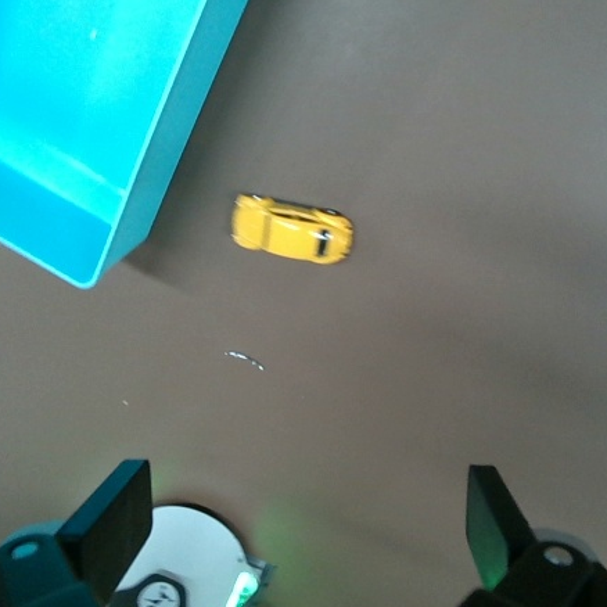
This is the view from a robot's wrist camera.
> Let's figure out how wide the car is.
about 1.9in
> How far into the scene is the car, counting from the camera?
about 19.1in
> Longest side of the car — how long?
about 4.3in
